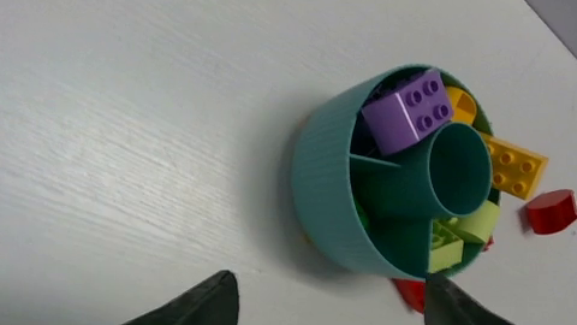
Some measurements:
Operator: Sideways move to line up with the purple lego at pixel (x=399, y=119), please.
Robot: 3.5 centimetres to the right
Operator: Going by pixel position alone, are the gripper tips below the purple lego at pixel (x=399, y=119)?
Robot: yes
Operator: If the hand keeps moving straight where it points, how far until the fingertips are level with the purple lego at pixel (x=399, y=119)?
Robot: about 14.2 centimetres
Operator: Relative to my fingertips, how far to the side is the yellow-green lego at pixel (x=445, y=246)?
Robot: 7.4 centimetres to the right
